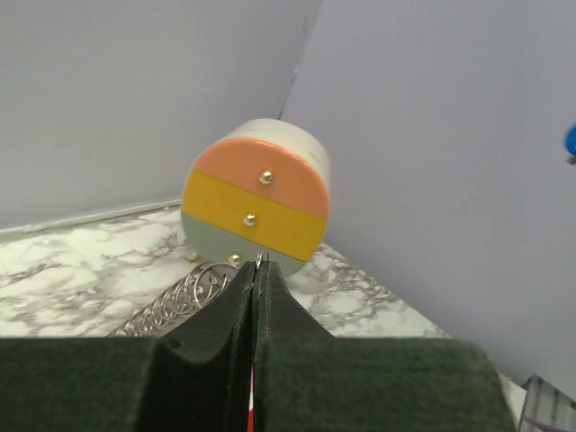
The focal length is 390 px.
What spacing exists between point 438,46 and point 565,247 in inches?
16.54

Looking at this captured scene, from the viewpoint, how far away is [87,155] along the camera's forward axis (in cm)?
63.6

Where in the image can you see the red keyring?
(251, 412)

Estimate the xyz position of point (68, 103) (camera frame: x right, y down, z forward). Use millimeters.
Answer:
(-326, -167, 567)

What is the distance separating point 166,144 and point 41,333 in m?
0.411

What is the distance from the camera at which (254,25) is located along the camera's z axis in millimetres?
751

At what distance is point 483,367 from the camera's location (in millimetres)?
33

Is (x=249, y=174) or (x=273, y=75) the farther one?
(x=273, y=75)

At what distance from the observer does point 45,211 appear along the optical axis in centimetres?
63.2

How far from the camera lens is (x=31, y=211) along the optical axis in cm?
61.5

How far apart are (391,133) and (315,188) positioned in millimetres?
321

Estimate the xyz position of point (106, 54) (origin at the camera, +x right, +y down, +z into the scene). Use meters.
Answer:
(-0.270, -0.240, 0.571)

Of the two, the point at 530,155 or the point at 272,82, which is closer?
the point at 530,155

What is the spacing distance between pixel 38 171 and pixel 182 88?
0.280m

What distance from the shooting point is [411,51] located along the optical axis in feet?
2.494

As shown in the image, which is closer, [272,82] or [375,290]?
[375,290]

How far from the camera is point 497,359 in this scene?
2.534 feet

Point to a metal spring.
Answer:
(180, 301)

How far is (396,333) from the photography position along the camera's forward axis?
0.712m
